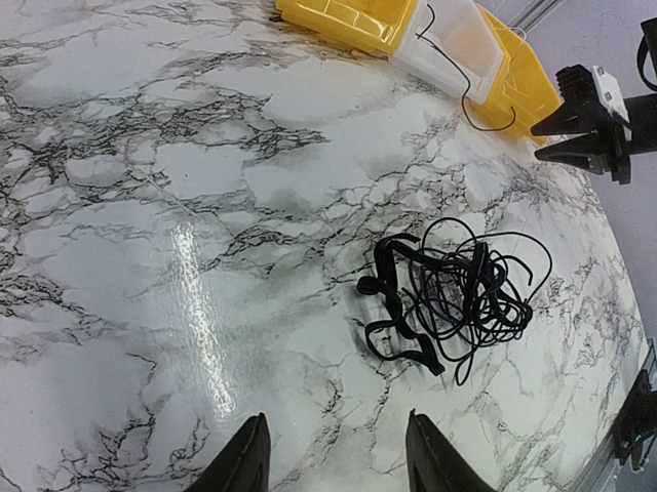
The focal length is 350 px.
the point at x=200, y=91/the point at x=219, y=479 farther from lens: The point at x=200, y=91.
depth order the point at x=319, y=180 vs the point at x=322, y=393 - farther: The point at x=319, y=180.
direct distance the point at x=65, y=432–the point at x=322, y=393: 141 mm.
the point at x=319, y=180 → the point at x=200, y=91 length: 110 mm.
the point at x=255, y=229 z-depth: 201 mm.
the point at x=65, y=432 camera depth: 117 mm.
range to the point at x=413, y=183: 275 mm.
